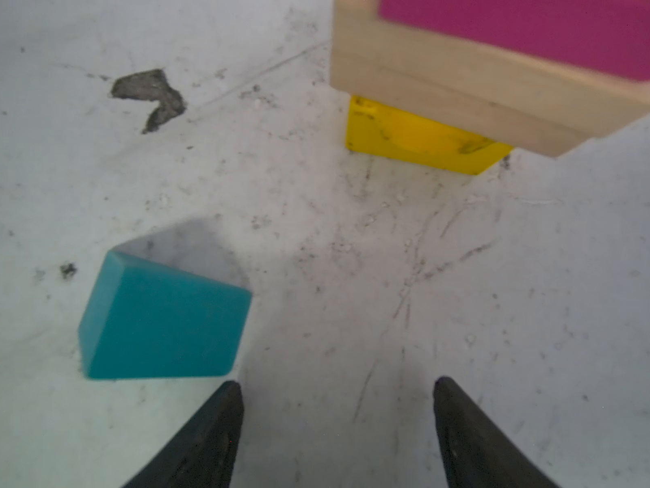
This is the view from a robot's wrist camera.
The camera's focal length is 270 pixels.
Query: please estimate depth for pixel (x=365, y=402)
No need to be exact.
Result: 10cm
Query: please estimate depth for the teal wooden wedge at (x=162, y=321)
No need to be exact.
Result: 9cm
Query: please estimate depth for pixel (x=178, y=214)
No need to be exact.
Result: 11cm
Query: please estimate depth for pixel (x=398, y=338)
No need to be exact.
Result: 10cm
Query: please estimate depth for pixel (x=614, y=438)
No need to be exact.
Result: 10cm
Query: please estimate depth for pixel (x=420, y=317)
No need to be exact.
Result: 11cm
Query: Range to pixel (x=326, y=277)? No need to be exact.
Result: 11cm
